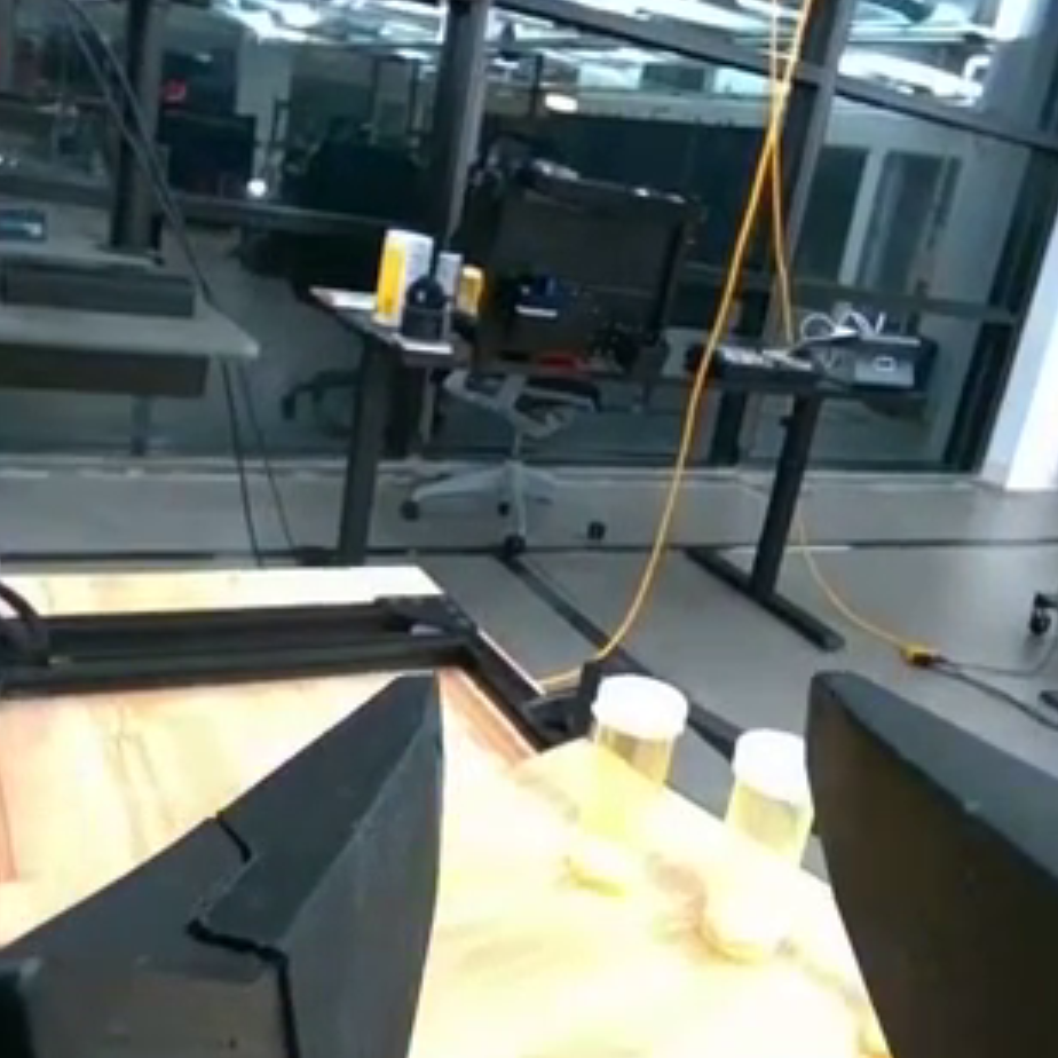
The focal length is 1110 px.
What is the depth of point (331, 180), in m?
3.771
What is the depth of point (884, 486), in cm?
551.0
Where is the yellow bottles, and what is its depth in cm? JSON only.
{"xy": [640, 733], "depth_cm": 32.8}
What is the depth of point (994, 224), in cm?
528.7
